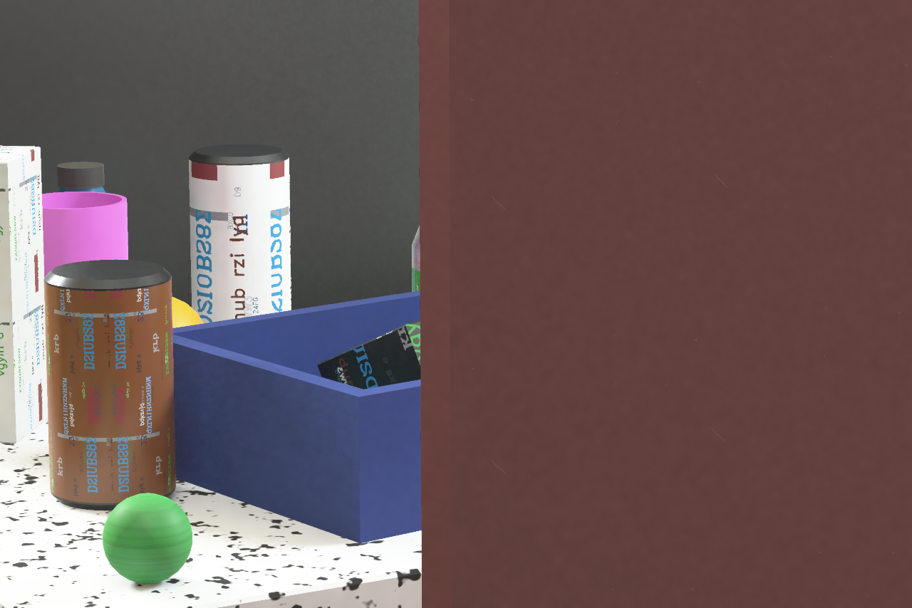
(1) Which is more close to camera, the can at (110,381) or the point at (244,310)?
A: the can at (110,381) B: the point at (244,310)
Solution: A
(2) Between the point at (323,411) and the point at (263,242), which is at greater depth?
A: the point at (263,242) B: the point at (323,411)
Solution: A
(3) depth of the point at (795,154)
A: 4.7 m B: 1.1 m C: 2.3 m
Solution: B
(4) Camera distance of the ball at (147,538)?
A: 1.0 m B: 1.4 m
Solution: B
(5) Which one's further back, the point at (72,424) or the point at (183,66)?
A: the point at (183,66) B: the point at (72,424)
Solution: A
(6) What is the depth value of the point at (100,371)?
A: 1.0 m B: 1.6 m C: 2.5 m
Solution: B
